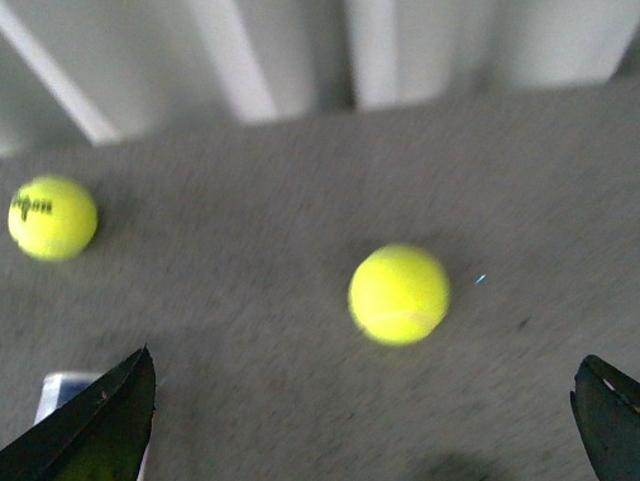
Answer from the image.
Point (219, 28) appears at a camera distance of 17.2 in.
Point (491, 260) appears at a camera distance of 14.9 in.
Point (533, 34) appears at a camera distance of 17.9 in.
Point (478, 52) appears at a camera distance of 18.4 in.
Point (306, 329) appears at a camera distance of 15.0 in.
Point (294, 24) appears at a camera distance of 16.1 in.
